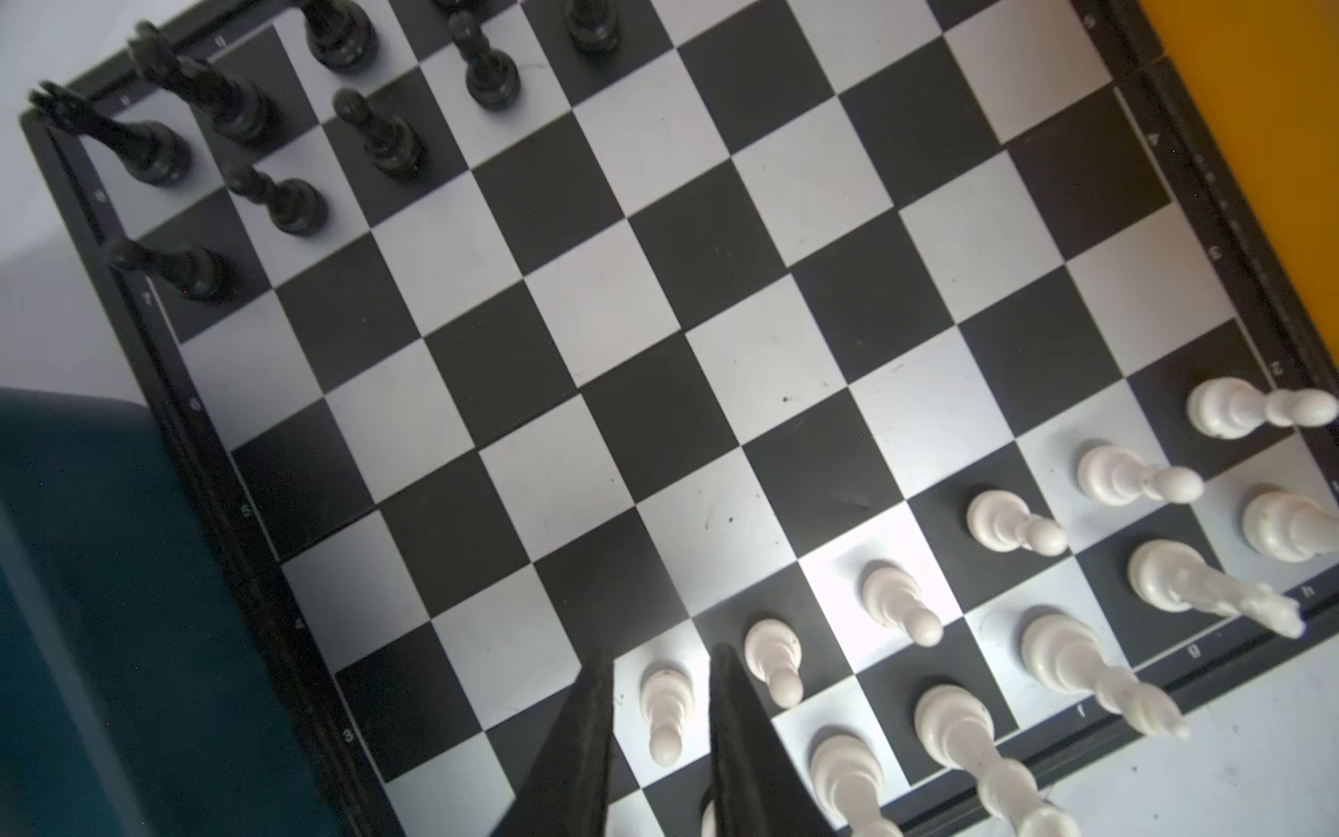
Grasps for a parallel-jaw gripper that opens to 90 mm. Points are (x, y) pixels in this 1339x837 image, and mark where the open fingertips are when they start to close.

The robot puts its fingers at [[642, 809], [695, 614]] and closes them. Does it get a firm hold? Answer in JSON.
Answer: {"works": true}

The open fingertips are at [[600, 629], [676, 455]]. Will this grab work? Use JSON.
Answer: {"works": false, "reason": "misses"}

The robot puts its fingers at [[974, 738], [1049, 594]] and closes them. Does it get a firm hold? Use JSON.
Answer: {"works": false, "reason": "slips"}

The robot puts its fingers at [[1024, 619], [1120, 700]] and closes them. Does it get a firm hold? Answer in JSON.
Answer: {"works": true}

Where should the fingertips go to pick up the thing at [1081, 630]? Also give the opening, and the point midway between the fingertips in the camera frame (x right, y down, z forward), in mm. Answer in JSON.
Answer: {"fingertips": [[1032, 732], [1107, 587]], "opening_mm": 42, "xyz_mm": [111, 64, 128]}

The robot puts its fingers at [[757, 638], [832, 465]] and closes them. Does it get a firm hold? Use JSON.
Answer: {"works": false, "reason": "misses"}

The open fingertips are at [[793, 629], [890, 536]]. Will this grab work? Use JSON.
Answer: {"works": false, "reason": "slips"}

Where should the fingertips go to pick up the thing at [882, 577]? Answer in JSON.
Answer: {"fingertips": [[852, 686], [928, 511]]}

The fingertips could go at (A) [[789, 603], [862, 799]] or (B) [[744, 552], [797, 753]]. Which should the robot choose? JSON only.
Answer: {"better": "B", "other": "slips"}

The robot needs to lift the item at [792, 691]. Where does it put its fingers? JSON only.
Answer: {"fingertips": [[712, 665], [831, 632]]}

